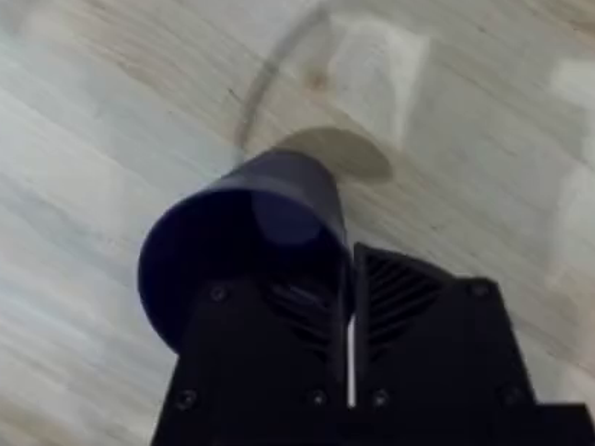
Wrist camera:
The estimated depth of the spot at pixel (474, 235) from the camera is 11in.
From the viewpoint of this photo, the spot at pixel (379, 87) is 10in away.
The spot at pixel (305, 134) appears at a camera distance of 11in.
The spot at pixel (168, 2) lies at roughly 10in from the camera.
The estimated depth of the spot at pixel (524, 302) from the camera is 11in.
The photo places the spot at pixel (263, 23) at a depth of 10in.
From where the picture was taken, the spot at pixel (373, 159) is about 10in away.
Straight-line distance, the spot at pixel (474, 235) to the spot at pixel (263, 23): 6in.
